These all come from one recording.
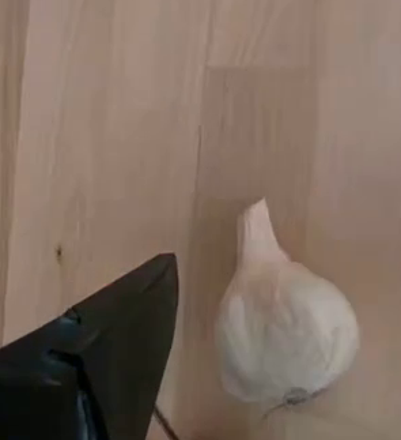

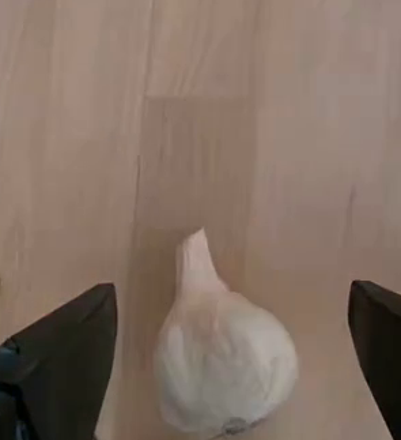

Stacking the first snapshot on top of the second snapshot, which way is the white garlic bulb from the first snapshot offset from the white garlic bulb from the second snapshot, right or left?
Right
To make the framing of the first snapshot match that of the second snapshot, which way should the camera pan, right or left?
Right
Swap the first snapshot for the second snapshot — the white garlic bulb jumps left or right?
Left
